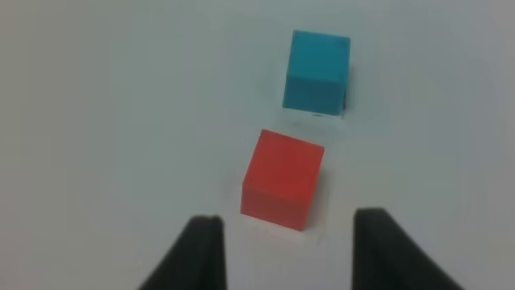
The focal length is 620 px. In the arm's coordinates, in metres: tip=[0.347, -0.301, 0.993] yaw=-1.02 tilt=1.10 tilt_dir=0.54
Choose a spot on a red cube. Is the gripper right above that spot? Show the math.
Red cube: pixel (284, 179)
Where the gripper would land: below the picture
Offset right in the picture ~ 0.023 m
Offset up in the picture ~ 0.139 m
Picture right, in the arm's axes = (cos(yaw), sin(yaw)) = (cos(-1.02), sin(-1.02)) = (0.523, -0.852)
Picture up, in the arm's axes = (-sin(yaw), cos(yaw)) = (0.852, 0.523)
Move = offset right * picture right + offset up * picture up = 0.023 * (0.523, -0.852) + 0.139 * (0.852, 0.523) = (0.130, 0.053) m
Target = tip + move = (0.347, -0.301) + (0.130, 0.053) = (0.477, -0.248) m
Length of the move = sqrt(0.130**2 + 0.053**2) = 0.140 m
Lined up (within 0.02 m)? 0.140 >= 0.02, so no
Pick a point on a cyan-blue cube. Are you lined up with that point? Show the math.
Cyan-blue cube: pixel (316, 70)
Where the gripper would land: below the picture
Offset right in the picture ~ 0.048 m
Offset up in the picture ~ 0.219 m
Picture right, in the arm's axes = (cos(yaw), sin(yaw)) = (cos(-1.02), sin(-1.02)) = (0.523, -0.852)
Picture up, in the arm's axes = (-sin(yaw), cos(yaw)) = (0.852, 0.523)
Move = offset right * picture right + offset up * picture up = 0.048 * (0.523, -0.852) + 0.219 * (0.852, 0.523) = (0.212, 0.074) m
Target = tip + move = (0.347, -0.301) + (0.212, 0.074) = (0.559, -0.227) m
Length of the move = sqrt(0.212**2 + 0.074**2) = 0.225 m
Lined up (within 0.02 m)? 0.225 >= 0.02, so no
